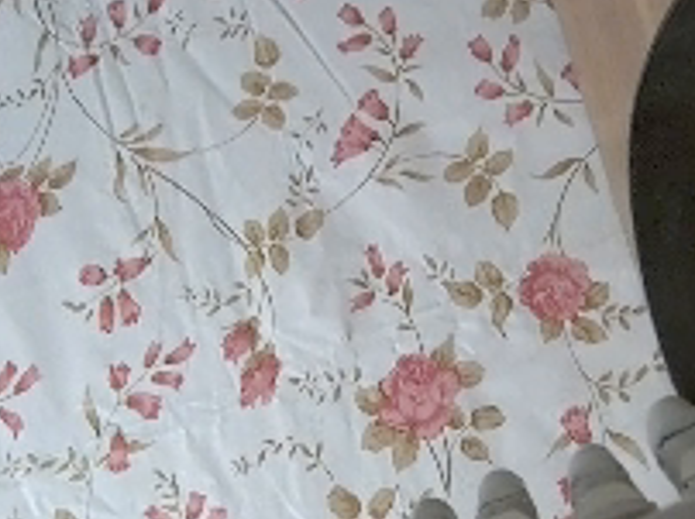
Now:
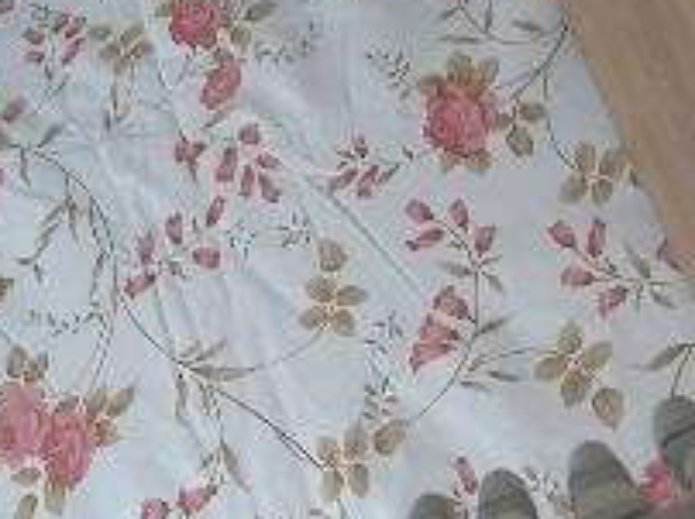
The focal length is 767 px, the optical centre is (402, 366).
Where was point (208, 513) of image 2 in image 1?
[142, 281]
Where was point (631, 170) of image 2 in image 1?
out of view
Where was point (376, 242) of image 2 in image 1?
[309, 42]
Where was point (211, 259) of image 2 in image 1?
[151, 46]
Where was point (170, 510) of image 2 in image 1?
[107, 276]
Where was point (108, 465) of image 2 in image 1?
[49, 233]
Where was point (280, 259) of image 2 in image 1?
[217, 51]
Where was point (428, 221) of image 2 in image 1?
[358, 26]
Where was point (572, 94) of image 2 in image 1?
out of view
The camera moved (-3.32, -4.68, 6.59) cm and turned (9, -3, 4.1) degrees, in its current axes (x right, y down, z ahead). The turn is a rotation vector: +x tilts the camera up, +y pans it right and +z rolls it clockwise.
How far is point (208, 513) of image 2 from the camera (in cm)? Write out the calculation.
In image 1: (142, 281)
Lens distortion: small, but non-square pixels can throw off triangulation
Depth ≈ 52.0 cm
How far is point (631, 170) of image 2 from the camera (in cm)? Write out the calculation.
In image 1: out of view, so can't triangulate
Depth ≈ 51.8 cm
